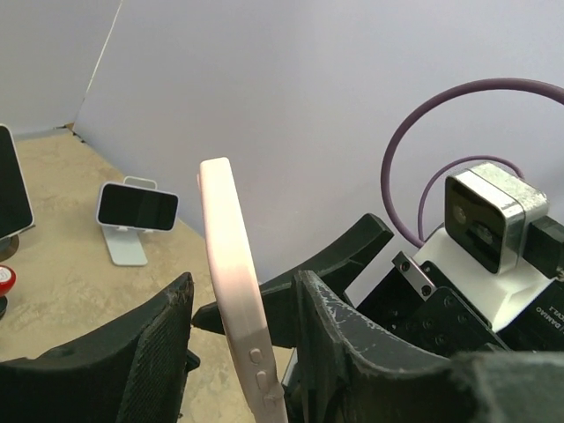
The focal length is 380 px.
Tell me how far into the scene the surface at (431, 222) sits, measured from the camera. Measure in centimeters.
76.6 centimeters
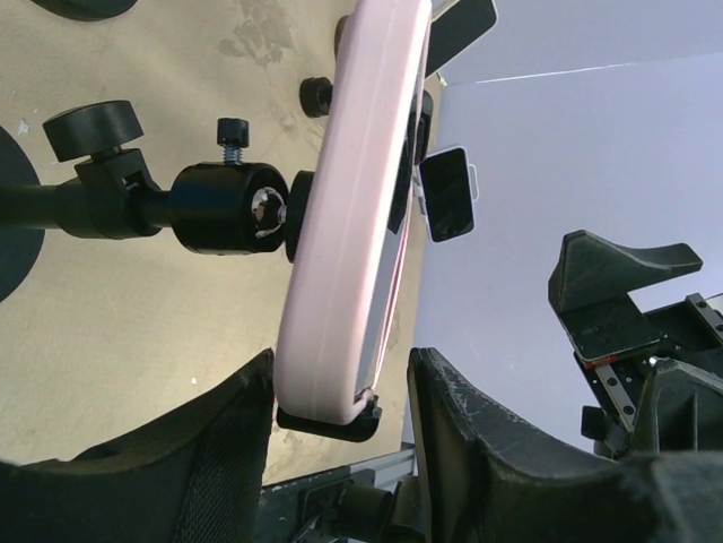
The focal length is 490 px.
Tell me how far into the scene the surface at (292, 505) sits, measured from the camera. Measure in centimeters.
51.3 centimeters
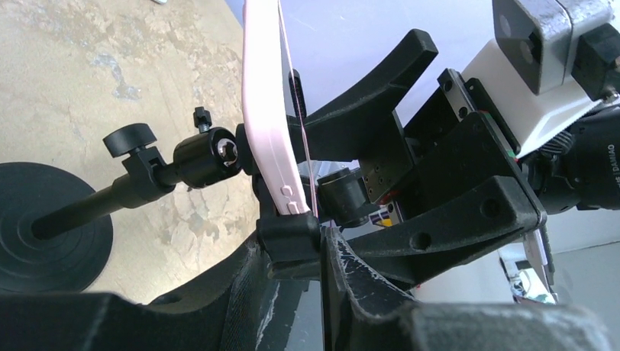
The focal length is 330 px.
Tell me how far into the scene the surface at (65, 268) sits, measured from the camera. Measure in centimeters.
25.6 centimeters
